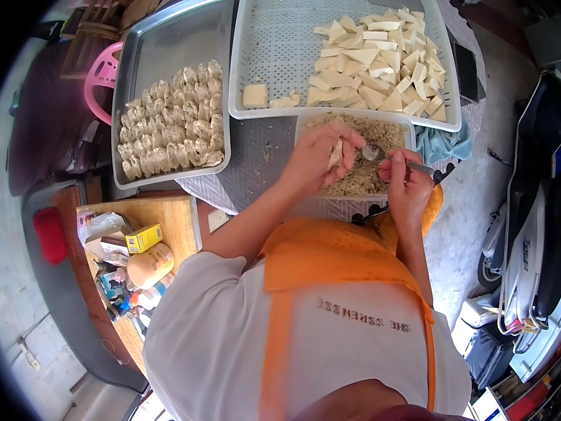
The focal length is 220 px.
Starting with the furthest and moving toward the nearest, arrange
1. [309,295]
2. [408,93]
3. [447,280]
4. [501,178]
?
[447,280], [501,178], [408,93], [309,295]

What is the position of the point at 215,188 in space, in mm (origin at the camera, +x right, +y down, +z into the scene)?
(-139, -46, 443)

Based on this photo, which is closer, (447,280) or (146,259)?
(146,259)

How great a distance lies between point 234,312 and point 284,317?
4.4 cm

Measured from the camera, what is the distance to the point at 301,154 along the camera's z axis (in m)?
0.269

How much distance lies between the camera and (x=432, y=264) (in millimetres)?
1083

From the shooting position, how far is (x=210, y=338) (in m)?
0.143

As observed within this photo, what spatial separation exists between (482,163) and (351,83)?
4.188 ft

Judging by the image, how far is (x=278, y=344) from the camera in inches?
5.89

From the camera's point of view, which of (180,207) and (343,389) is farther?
(180,207)

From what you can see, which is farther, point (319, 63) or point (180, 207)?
point (180, 207)

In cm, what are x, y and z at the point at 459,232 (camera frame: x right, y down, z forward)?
(112.1, 12.5, 100.5)

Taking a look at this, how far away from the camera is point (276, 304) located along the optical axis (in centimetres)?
18.3

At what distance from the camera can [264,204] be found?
0.311 metres

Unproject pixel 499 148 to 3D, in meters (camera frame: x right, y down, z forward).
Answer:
(1.357, -0.433, 0.777)

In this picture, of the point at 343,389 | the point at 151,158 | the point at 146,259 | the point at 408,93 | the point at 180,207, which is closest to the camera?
the point at 343,389

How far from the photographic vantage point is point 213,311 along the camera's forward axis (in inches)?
6.56

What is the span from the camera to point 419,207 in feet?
0.874

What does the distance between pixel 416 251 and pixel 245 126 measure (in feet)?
1.284

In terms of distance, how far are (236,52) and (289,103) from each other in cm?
15.1

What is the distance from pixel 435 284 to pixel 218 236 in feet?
4.732

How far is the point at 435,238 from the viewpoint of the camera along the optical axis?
3.401 ft

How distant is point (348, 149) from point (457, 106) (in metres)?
0.299
